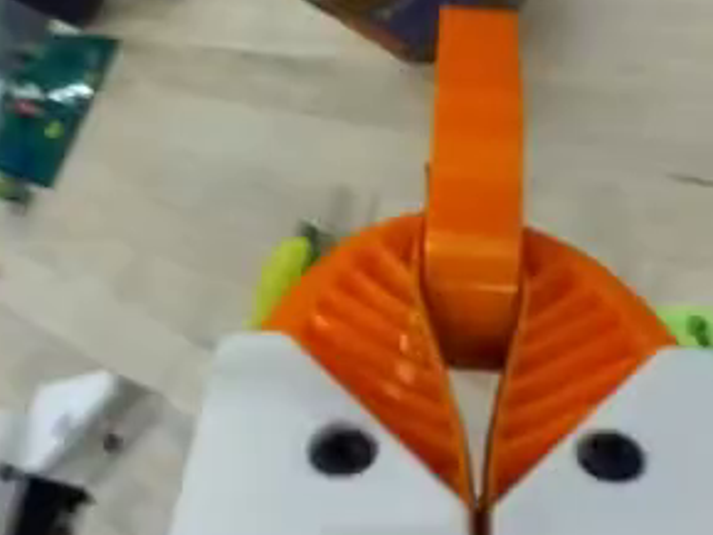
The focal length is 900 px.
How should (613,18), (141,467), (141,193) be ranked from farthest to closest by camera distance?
(141,193) > (141,467) > (613,18)

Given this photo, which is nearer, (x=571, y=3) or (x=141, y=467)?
(x=571, y=3)

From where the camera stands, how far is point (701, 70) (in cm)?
47.1

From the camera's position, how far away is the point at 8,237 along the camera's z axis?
35.32 inches

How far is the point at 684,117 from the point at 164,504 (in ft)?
1.361

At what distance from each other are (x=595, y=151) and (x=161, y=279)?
365 millimetres

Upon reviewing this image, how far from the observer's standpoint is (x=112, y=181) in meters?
0.816

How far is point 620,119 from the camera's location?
495mm

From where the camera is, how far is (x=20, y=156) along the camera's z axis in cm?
91.9

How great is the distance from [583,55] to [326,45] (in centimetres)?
23.1

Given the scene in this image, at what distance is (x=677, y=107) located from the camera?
47.3 cm

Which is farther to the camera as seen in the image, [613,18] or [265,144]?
[265,144]

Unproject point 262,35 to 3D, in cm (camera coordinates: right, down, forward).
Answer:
(-7.7, -19.2, 74.9)

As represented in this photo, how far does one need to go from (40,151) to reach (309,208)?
39.2 cm

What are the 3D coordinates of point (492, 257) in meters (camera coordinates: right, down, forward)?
(0.022, -0.002, 0.146)

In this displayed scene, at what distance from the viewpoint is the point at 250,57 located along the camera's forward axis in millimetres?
747

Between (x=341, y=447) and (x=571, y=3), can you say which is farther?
(x=571, y=3)

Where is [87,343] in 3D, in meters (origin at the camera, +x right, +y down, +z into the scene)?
(-0.212, 0.060, 0.749)

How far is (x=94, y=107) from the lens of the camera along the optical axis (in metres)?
0.885

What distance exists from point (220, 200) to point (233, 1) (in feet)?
0.672

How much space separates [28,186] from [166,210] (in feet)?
0.759

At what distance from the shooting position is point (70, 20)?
95.4 cm

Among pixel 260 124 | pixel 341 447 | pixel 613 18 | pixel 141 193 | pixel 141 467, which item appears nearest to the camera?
pixel 341 447
